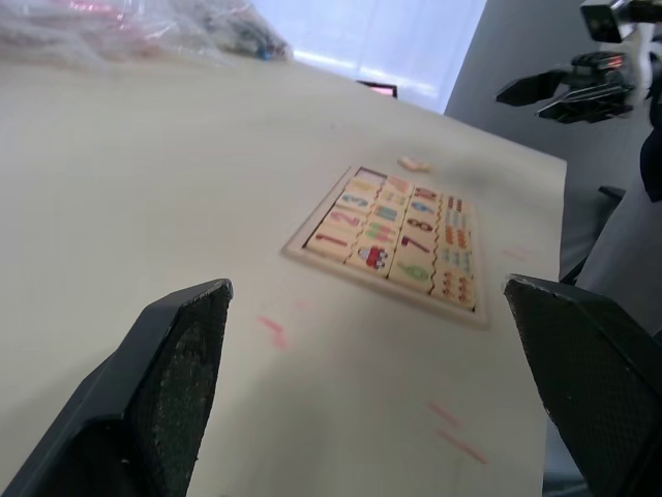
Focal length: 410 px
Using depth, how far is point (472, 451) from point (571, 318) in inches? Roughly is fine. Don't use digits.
Four inches

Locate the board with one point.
(393, 236)

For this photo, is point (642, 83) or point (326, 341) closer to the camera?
Point (326, 341)

